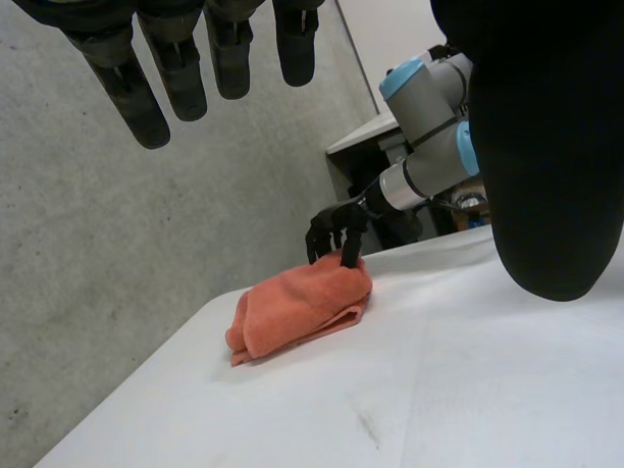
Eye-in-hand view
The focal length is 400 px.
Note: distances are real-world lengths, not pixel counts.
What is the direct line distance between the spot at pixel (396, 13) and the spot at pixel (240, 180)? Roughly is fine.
~1729 millimeters
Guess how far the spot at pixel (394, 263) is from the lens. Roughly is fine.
It's about 668 millimeters away.
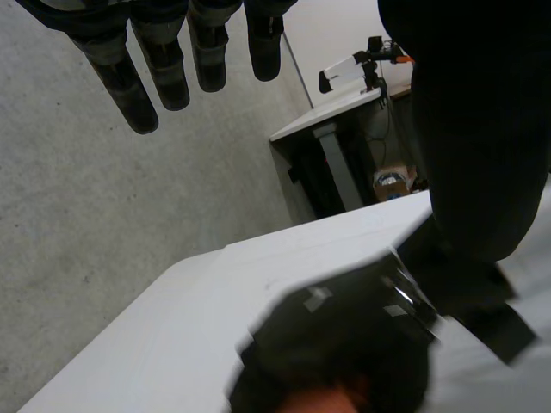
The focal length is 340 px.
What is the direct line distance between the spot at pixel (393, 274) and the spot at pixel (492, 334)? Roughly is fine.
~69 millimeters
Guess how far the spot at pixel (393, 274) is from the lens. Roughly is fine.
It's about 194 millimeters away.
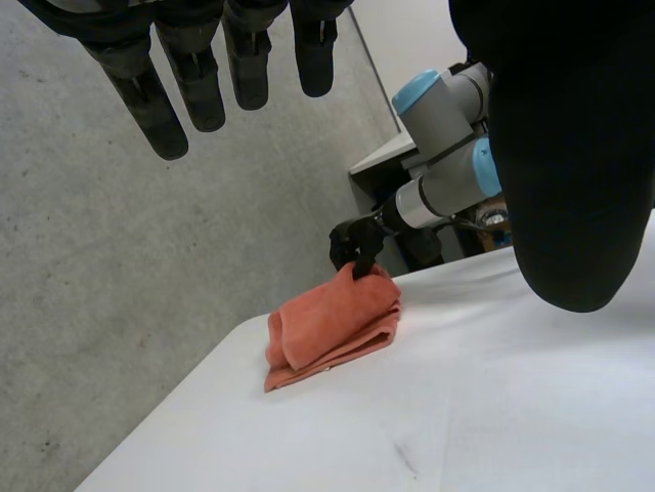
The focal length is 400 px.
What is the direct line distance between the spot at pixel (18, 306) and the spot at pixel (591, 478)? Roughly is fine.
~701 millimeters
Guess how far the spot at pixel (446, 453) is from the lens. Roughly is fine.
It's about 341 millimeters away.
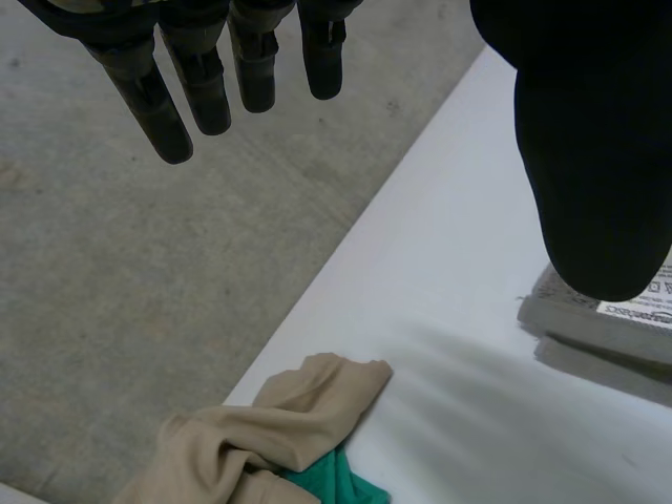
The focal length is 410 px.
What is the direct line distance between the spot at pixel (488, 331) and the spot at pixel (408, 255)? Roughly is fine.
~179 millimeters
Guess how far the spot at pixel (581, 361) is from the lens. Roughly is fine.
It's about 236 millimeters away.
